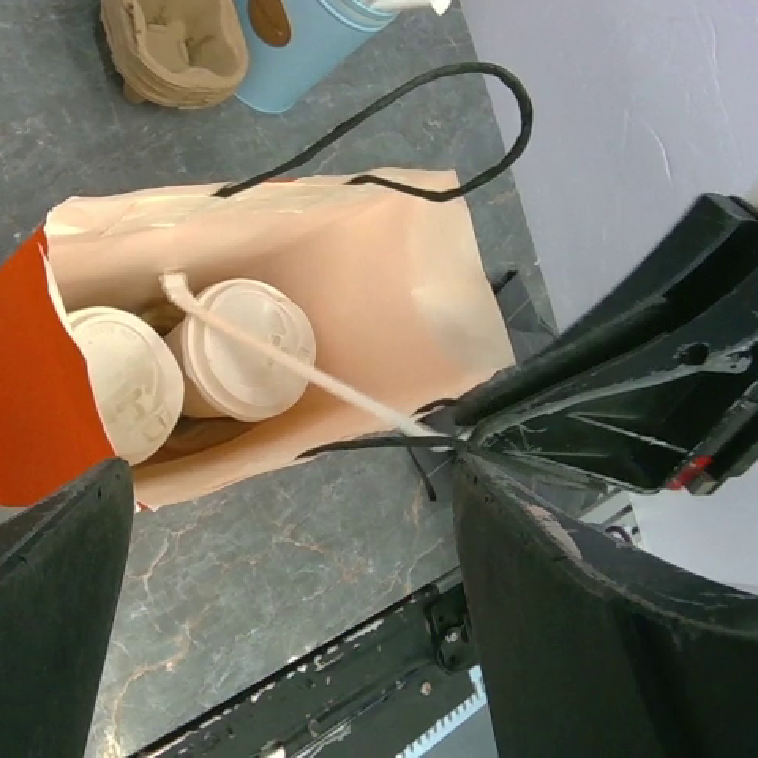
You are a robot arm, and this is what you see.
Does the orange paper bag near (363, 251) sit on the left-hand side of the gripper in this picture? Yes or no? no
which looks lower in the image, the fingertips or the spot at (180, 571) The spot at (180, 571) is lower in the image.
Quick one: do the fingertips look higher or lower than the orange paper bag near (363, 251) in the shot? The fingertips are lower in the shot.
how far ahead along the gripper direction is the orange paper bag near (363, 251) 9.3 in more.
